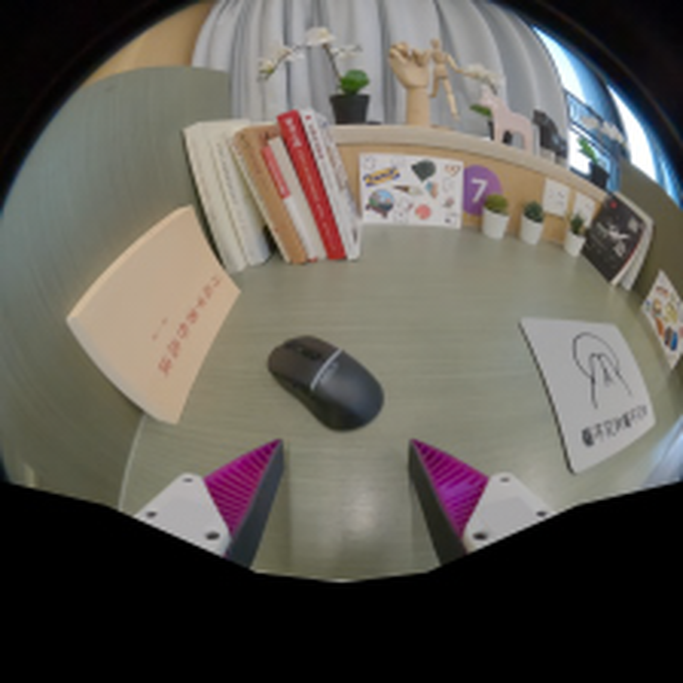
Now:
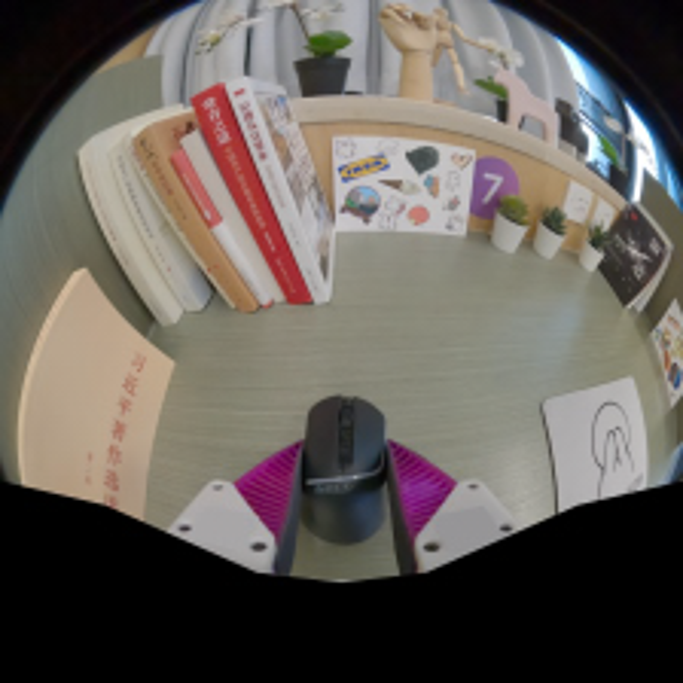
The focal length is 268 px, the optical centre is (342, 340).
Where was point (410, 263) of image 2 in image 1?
[416, 242]
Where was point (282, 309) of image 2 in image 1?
[323, 264]
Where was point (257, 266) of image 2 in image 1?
[310, 229]
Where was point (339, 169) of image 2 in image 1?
[364, 177]
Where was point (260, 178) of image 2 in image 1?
[318, 170]
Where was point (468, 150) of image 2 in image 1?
[457, 162]
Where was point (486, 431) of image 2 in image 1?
[472, 329]
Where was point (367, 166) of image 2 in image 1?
[383, 175]
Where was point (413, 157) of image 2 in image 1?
[416, 168]
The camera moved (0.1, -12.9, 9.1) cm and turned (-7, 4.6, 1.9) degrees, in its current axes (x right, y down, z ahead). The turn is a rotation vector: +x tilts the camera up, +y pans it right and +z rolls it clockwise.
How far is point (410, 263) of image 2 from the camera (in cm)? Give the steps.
Same point in image 1: (416, 242)
Lens distortion: too large to triangulate
Estimated depth ≈ 32.5 cm
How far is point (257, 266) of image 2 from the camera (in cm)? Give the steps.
Same point in image 1: (310, 229)
Lens distortion: too large to triangulate
Estimated depth ≈ 24.1 cm
